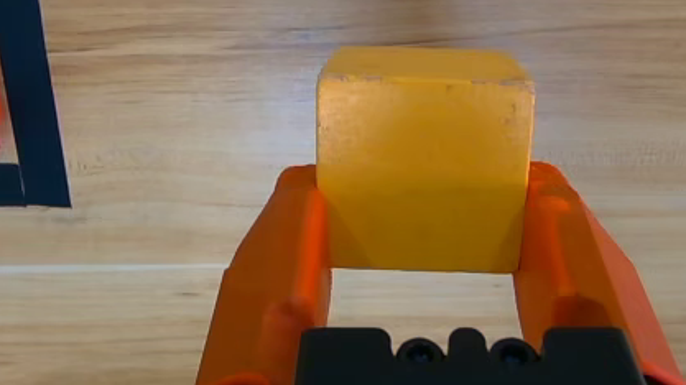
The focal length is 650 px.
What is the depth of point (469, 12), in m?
0.254
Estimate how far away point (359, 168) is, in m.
0.128
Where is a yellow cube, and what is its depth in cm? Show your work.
Pixel: (423, 129)
Opposite edges: (317, 155), (528, 162)
Size in the image = √((528 - 317)² + (162 - 155)²) = 211 px
Actual size ≈ 4.1 cm
Depth = focal length · actual size / size in the image = 650 · 4.1 / 211 = 12.6 cm
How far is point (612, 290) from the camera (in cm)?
10.2
